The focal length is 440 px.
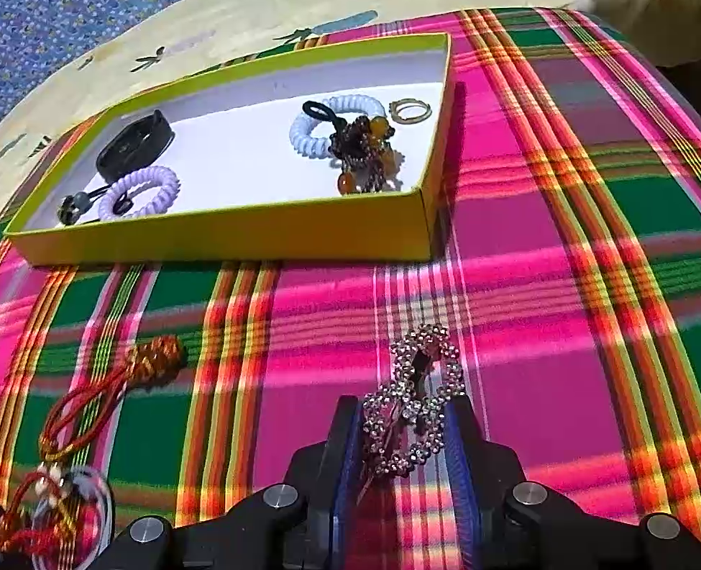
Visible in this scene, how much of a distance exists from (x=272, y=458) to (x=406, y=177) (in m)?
0.131

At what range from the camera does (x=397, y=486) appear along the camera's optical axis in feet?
0.377

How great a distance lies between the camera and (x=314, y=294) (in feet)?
0.540

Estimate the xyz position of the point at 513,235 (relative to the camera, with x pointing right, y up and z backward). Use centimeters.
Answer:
(6.1, 1.9, -15.8)

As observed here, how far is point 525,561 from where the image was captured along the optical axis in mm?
59

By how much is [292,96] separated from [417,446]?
9.48 inches

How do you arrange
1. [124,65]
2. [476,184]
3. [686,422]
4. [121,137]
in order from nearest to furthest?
[686,422] → [476,184] → [121,137] → [124,65]

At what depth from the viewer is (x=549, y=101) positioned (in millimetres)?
208

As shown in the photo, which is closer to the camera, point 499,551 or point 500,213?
point 499,551

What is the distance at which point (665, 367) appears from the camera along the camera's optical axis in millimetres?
111

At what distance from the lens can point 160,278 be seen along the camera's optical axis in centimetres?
19.8

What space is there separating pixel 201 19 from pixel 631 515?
120.7 centimetres

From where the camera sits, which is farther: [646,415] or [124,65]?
[124,65]

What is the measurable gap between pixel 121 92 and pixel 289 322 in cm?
78.7

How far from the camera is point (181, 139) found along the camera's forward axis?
0.288 m

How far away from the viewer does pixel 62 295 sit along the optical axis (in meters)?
0.217

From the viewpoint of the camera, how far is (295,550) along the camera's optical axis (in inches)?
2.61

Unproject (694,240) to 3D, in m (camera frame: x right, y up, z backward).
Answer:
(0.132, 0.019, -0.133)

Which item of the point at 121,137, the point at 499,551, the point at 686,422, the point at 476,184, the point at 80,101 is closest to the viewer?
the point at 499,551

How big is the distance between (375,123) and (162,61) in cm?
78.8

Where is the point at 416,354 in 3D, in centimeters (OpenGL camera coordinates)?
(2.1, -2.2, -13.7)

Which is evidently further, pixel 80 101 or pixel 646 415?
pixel 80 101

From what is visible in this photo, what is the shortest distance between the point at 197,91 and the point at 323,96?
0.100 meters
